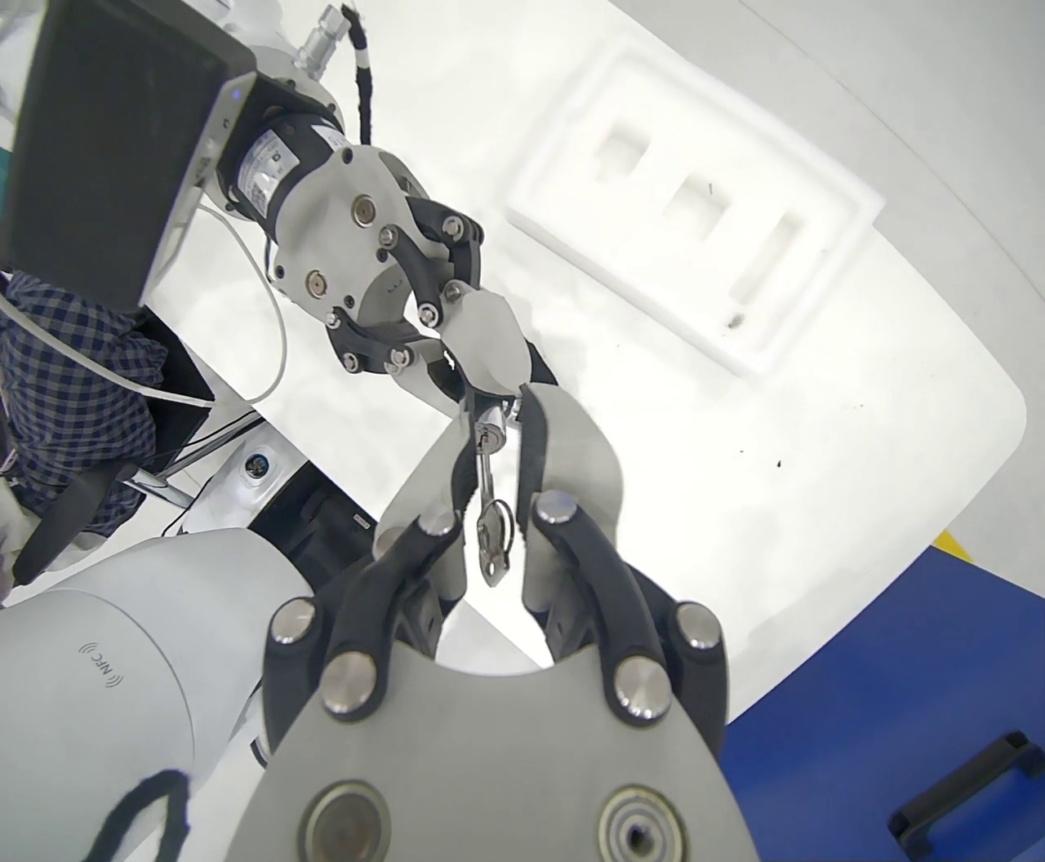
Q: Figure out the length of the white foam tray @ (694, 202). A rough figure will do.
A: 31 centimetres
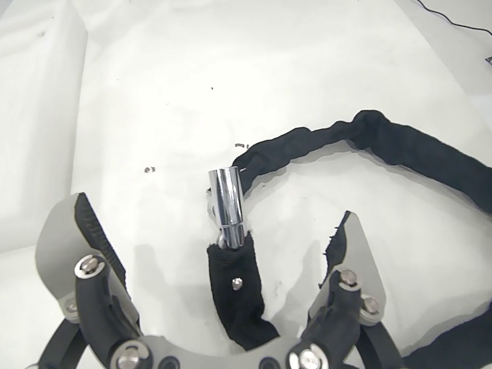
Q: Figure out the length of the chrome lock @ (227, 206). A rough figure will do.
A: 5 centimetres
